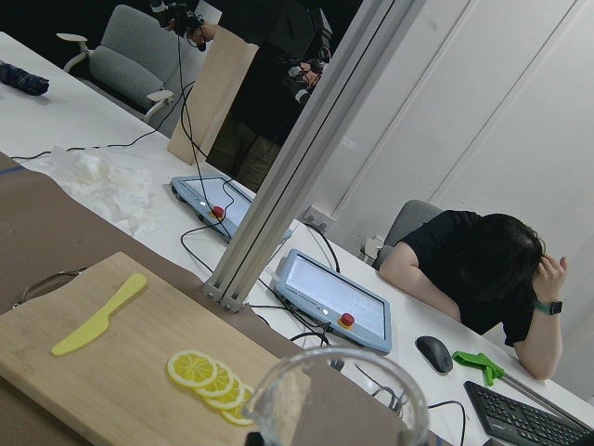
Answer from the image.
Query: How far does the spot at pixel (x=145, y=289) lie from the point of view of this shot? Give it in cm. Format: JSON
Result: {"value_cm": 59}
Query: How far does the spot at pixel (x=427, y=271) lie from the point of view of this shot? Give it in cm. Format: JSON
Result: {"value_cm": 133}
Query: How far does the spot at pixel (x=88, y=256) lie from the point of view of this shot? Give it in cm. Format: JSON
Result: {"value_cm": 61}
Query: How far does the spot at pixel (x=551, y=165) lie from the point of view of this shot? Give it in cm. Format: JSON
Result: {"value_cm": 227}
